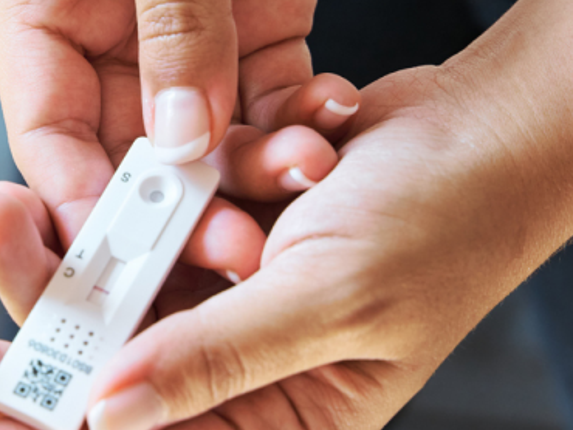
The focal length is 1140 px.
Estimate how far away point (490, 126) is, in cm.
24.2
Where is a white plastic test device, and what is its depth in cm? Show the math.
Position in the image: (99, 290)
Endpoints: (19, 419), (177, 166)
Size in pixels = √((177 − 19)² + (419 − 166)²) = 298 px
Physical size ≈ 6.3 cm
Depth = focal length × physical size ÷ size in pixels = 1140 × 6.3 ÷ 298 = 24.1 cm
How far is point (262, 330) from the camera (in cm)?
20.8
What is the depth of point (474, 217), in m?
0.23
